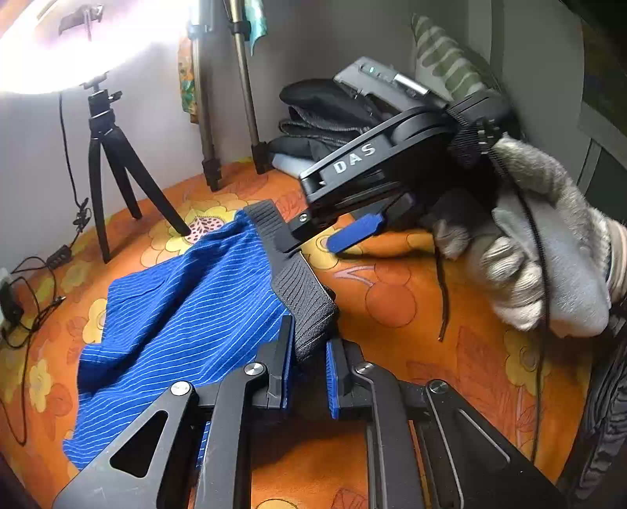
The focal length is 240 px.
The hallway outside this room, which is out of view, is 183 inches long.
Prompt: what depth is the spot @ 244,80 at
(in cm) Round it. Tell me briefly.
Response: It's roughly 26 cm from the lens.

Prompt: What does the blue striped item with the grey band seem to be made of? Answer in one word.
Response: Fabric

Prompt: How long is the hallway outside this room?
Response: The hallway is 183 inches long.

Prompt: I'd like the distance from the camera to the orange flowered sheet @ 412,352. (in cm) Round it. Tell me briefly.
Response: Depth: 16 cm.

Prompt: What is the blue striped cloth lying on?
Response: The blue striped cloth is lying on an orange surface with a flower pattern.

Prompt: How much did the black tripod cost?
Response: The photo doesn't show what the tripod cost, so I can't tell.

Prompt: In this picture, how far from the camera is the surface at 463,199? (in cm) Round it. Tell me briefly.
Response: Looks like 11 cm.

